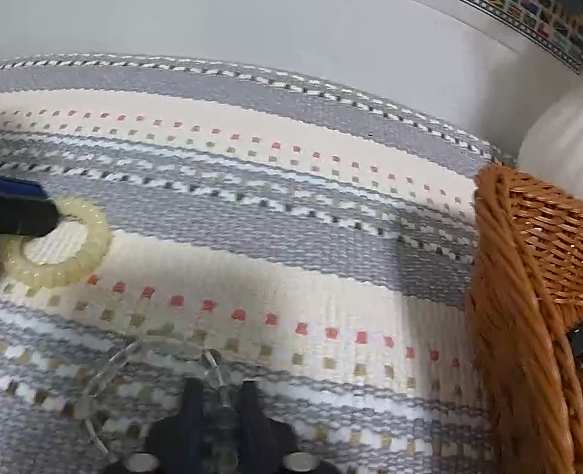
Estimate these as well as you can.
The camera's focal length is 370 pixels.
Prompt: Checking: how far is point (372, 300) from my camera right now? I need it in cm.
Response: 16.4 centimeters.

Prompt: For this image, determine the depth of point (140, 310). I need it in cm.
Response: 13.5 centimeters.

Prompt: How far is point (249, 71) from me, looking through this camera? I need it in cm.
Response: 26.7 centimeters.

